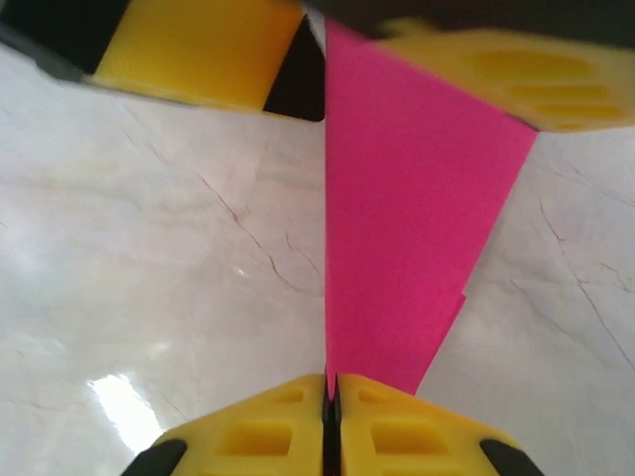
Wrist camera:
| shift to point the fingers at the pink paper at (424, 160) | right 3 centimeters, up 3 centimeters |
